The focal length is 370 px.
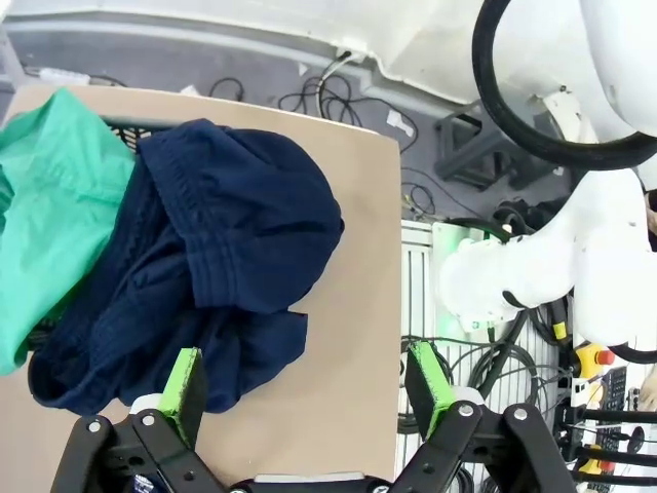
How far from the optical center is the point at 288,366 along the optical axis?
43.3cm

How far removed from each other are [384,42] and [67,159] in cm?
159.2

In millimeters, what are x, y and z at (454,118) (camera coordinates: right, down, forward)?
(621, -646, 1700)

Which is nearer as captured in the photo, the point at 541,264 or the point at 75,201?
the point at 75,201

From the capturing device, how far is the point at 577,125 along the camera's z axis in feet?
5.087

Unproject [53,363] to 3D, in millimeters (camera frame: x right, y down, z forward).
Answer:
(-214, 89, 225)

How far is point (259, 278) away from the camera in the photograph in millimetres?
279

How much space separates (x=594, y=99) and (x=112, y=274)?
2185 millimetres

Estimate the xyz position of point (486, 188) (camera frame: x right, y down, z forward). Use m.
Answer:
(0.814, -0.314, 1.798)

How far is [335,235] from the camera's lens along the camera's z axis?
0.349 metres

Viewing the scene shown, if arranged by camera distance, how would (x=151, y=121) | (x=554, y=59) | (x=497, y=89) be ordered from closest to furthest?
(x=497, y=89) < (x=151, y=121) < (x=554, y=59)

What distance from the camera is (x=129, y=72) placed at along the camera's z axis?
129.6 centimetres

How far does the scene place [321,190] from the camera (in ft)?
1.104

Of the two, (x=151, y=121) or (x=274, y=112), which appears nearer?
(x=151, y=121)

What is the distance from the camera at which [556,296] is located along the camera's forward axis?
0.466 meters

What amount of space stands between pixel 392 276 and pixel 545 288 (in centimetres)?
22.7

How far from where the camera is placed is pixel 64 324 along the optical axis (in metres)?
0.229

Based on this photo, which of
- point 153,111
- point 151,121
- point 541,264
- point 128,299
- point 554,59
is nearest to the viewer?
point 128,299

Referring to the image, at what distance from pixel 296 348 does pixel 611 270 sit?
1.216 feet

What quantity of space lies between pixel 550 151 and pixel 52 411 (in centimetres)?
56.5

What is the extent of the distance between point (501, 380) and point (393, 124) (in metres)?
1.302

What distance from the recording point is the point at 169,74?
53.38 inches

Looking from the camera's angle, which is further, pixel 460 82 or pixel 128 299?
pixel 460 82
